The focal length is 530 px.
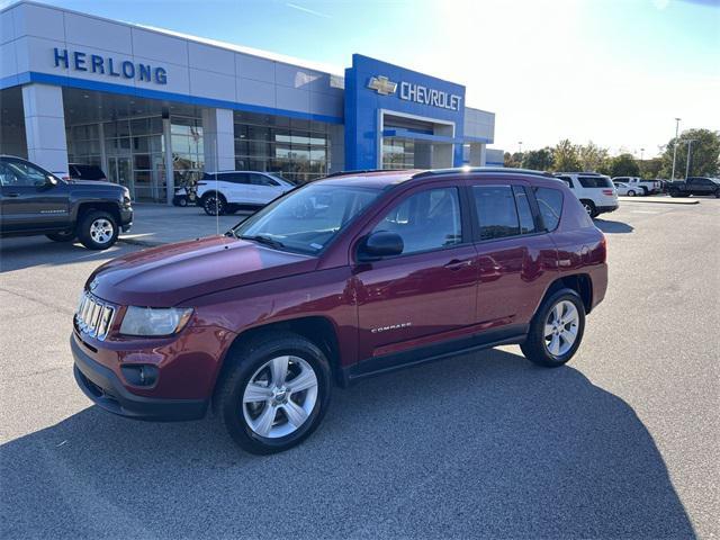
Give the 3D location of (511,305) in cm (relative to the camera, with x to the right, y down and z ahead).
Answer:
(128, 30, 454)

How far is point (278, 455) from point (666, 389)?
3.30 meters

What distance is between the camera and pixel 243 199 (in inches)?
808

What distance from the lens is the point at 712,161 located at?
74.4 m

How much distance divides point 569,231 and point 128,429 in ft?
13.5

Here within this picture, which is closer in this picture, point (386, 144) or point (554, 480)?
point (554, 480)

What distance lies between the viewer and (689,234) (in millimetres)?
16516

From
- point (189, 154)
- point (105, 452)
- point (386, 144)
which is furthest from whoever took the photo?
point (386, 144)

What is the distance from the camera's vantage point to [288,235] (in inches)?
164

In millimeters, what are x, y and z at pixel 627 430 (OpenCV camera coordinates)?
(1886, 1131, 3770)

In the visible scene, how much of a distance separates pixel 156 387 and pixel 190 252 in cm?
120

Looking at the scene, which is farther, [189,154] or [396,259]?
[189,154]

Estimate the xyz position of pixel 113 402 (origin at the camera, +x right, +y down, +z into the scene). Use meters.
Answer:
(-1.49, 0.80, 3.23)

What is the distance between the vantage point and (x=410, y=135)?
3145cm

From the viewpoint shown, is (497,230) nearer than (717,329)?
Yes

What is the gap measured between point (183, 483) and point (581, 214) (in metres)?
4.28

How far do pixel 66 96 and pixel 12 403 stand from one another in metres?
22.3

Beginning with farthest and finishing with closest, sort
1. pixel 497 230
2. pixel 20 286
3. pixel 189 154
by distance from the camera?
pixel 189 154
pixel 20 286
pixel 497 230

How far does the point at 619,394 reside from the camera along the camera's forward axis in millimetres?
4395

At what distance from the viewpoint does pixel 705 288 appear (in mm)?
8664

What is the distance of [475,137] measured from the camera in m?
43.2

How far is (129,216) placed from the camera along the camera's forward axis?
11938mm

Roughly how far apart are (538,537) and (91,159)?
114 ft
